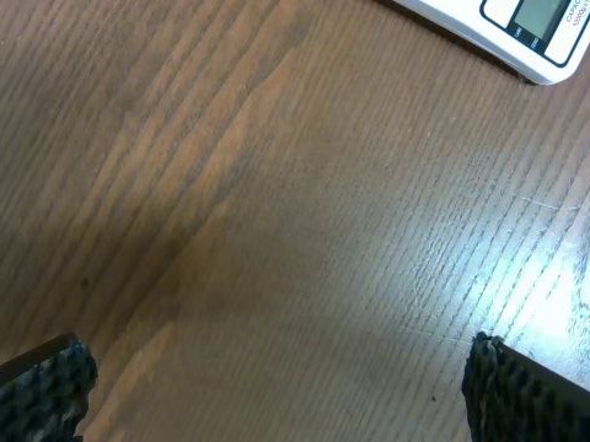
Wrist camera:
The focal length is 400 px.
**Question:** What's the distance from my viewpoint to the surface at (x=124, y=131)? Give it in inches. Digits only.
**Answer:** 8.3

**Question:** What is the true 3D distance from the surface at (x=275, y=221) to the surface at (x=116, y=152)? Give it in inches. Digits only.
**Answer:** 3.7

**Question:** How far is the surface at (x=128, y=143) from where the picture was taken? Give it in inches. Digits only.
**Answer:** 8.3

